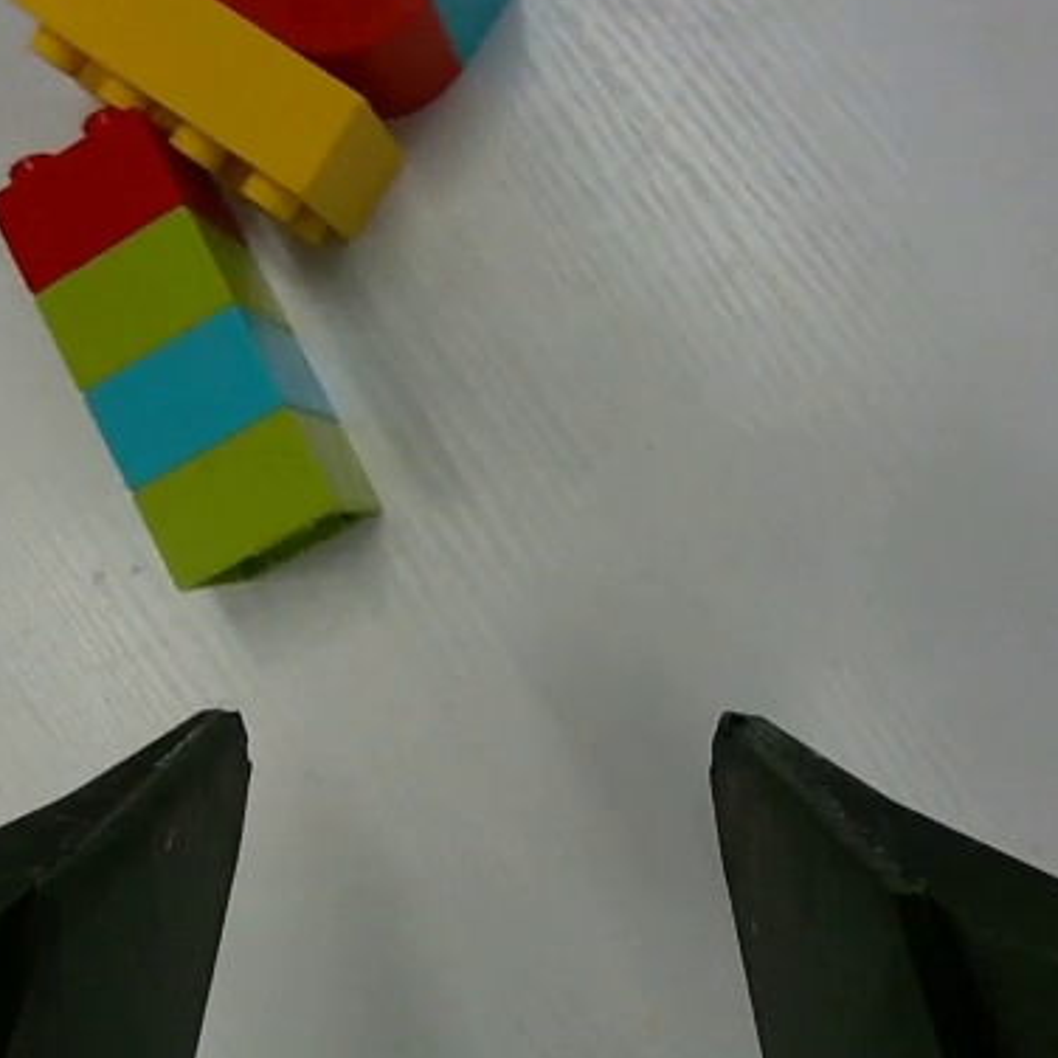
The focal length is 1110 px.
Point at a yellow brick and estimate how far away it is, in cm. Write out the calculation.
Location: (209, 77)
Opposite edges: (167, 132), (243, 17)
Apparent size = sqrt((243 - 167)^2 + (132 - 17)^2) = 138 px
True size: about 2.3 cm
Depth = focal length * true size / apparent size = 1110 * 2.3 / 138 = 18.5 cm
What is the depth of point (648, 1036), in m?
0.21
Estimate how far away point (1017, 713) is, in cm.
19.6
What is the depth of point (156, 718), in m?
0.22
